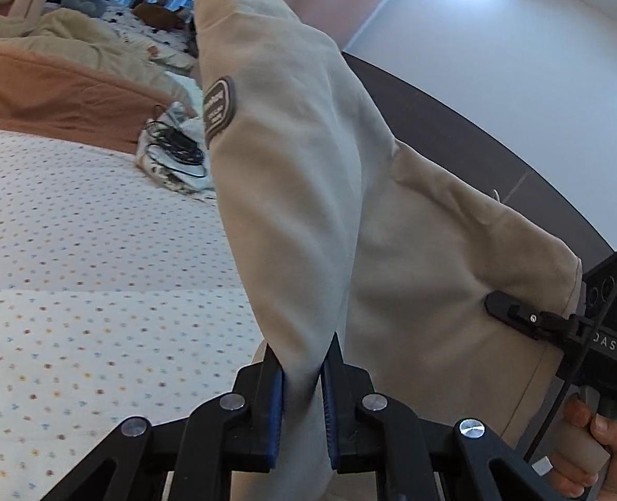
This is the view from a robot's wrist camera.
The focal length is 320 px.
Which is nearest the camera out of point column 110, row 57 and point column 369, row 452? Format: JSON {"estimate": "point column 369, row 452"}
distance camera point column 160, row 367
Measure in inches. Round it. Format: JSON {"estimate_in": 14}
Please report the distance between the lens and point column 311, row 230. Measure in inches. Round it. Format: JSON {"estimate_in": 4}
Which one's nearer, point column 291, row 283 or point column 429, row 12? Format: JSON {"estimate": "point column 291, row 283"}
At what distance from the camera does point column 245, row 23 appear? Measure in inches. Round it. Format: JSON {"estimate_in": 5}
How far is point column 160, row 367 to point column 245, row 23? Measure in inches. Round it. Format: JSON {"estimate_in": 15}
